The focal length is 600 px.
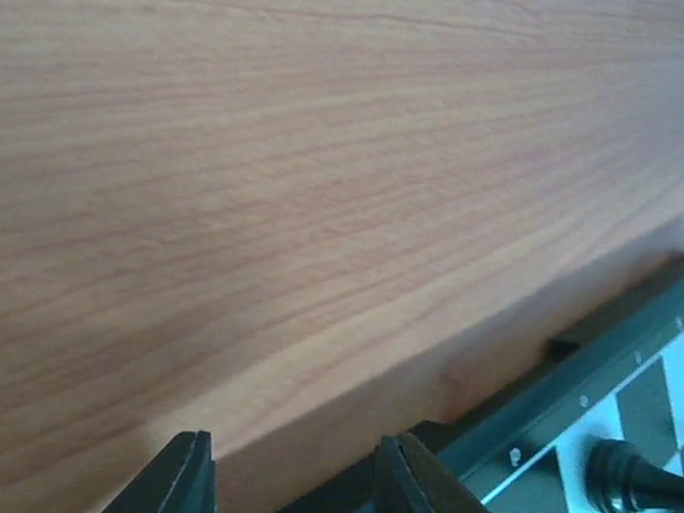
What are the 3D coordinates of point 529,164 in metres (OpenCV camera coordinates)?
(0.054, -0.027, 0.178)

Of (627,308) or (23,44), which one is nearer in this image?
(23,44)

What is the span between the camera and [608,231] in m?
0.21

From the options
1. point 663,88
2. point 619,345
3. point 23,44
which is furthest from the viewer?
point 663,88

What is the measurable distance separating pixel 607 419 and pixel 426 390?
0.177ft

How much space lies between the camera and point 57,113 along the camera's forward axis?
90 mm

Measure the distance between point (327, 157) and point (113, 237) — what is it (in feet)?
0.17

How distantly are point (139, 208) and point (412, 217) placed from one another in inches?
2.68

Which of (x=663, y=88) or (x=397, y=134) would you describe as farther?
(x=663, y=88)

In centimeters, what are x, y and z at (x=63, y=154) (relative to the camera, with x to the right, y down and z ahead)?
(-4.4, -1.6, 9.0)

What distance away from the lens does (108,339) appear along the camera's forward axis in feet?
0.31

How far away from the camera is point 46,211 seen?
8.8cm

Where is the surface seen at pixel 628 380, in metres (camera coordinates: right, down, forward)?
(0.079, 0.034, 0.171)

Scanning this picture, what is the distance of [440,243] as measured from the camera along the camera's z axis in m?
0.15

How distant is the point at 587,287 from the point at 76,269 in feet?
0.52

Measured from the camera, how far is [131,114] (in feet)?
0.32

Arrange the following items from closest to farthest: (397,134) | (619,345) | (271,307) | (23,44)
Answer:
1. (23,44)
2. (271,307)
3. (397,134)
4. (619,345)

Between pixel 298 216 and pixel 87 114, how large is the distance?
45mm

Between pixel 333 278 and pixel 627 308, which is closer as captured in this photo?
pixel 333 278

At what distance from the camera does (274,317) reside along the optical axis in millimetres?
116

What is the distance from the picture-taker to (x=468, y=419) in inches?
5.40

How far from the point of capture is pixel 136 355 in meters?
0.10
